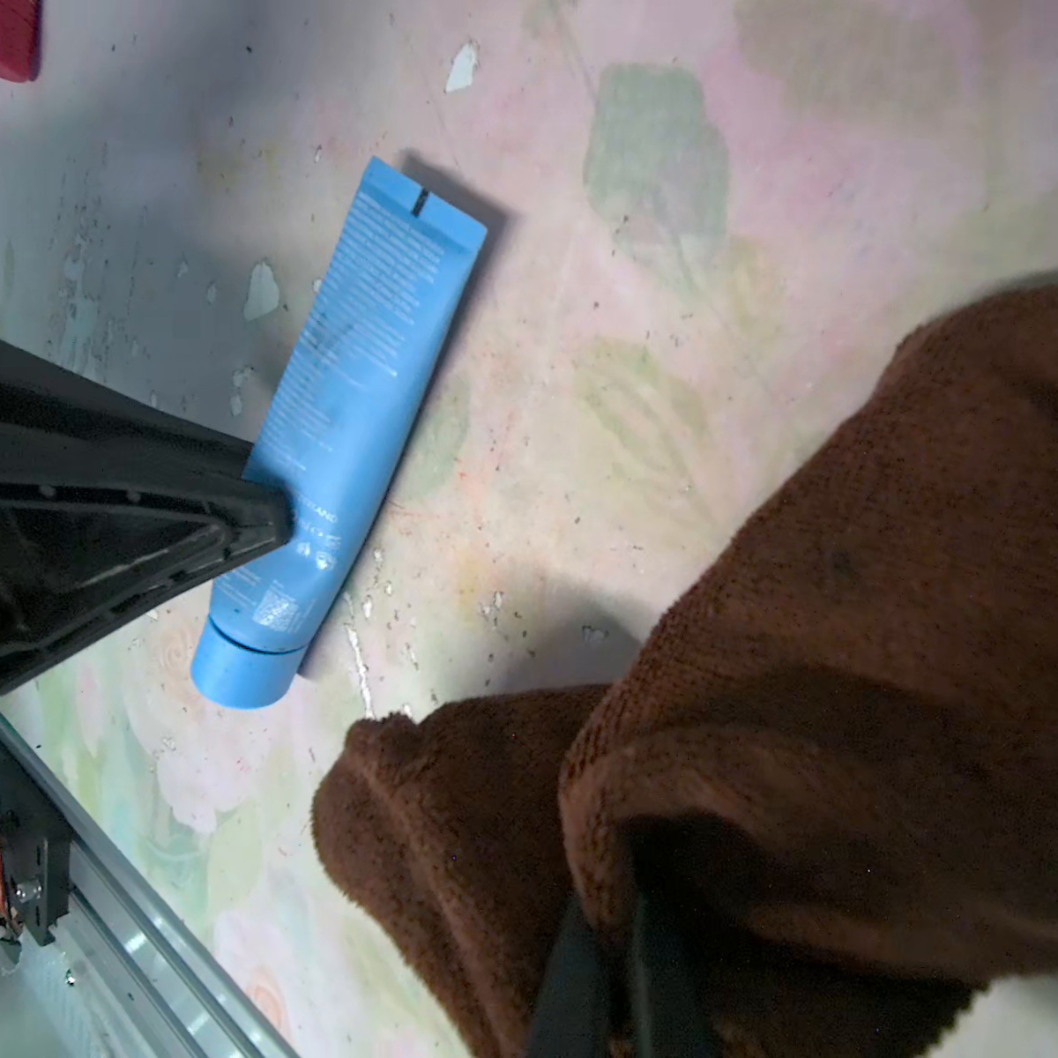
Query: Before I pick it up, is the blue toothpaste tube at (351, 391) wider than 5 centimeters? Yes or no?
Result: no
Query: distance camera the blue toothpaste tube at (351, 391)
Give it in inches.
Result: about 6.1 inches
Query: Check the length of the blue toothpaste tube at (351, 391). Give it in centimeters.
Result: about 15.1 centimeters
